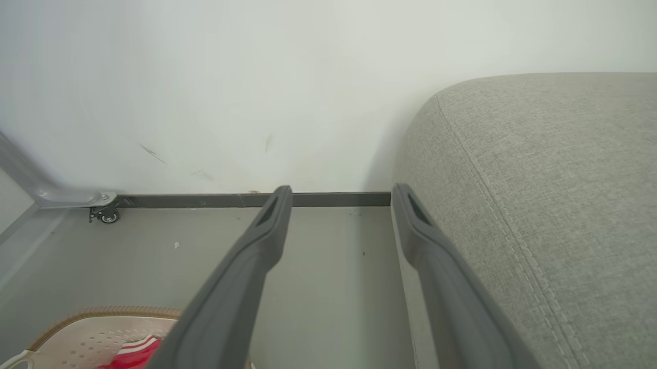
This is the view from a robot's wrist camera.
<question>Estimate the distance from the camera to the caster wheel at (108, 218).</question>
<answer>0.612 m</answer>
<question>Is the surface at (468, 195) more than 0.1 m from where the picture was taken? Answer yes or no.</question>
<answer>Yes</answer>
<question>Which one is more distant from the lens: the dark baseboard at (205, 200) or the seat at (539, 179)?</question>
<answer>The dark baseboard</answer>
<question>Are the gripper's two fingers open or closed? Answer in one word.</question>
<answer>Open</answer>
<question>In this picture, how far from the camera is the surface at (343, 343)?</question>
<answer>0.417 m</answer>
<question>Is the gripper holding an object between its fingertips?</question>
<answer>No, there is nothing between the fingertips.</answer>
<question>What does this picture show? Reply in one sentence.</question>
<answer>Two gripper fingers reach over a grey floor towards a white wall, with a grey upholstered piece of furniture on the right and a light basket holding something red at the lower left.</answer>
